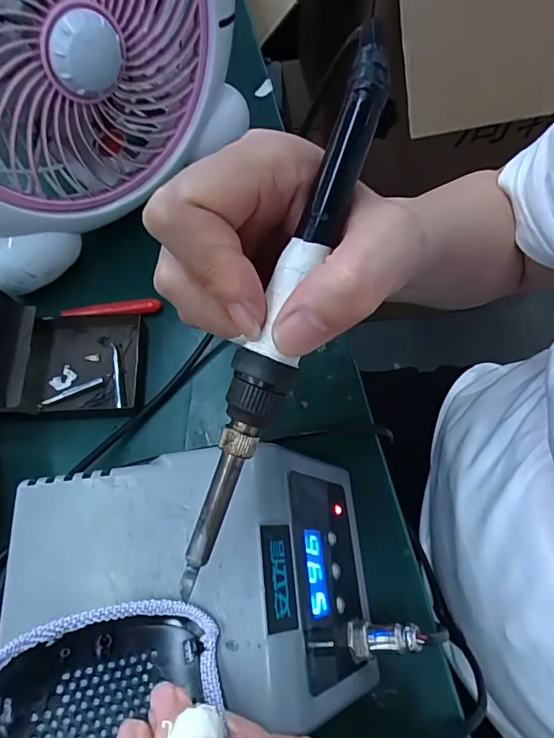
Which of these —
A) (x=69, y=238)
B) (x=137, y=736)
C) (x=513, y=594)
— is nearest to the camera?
(x=137, y=736)

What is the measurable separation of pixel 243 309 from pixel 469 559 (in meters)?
0.282

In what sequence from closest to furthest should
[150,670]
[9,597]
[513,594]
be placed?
[150,670]
[9,597]
[513,594]

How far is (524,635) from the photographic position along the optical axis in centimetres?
30.1

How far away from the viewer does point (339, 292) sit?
0.140m

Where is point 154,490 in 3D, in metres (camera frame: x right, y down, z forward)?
(-0.055, 0.054, 0.212)

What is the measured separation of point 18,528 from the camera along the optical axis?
0.217 meters

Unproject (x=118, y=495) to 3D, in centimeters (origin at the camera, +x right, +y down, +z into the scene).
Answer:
(-7.1, 5.7, 21.3)

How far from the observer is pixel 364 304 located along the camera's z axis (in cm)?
14.3

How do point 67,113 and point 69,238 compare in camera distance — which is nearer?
point 67,113

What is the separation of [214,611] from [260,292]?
0.422 ft

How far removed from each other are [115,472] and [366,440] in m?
0.157

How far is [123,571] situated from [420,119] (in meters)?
0.491

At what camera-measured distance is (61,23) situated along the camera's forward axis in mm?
246

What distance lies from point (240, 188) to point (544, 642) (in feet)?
1.044

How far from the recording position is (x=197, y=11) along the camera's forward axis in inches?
11.95

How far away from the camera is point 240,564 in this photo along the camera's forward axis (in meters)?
0.194

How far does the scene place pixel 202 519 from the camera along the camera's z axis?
0.164m

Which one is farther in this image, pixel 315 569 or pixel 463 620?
pixel 463 620

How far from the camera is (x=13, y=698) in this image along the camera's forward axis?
16.0 centimetres

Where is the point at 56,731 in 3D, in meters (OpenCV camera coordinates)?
(-0.074, 0.121, 0.159)

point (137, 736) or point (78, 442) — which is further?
point (78, 442)

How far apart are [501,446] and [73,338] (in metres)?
0.320
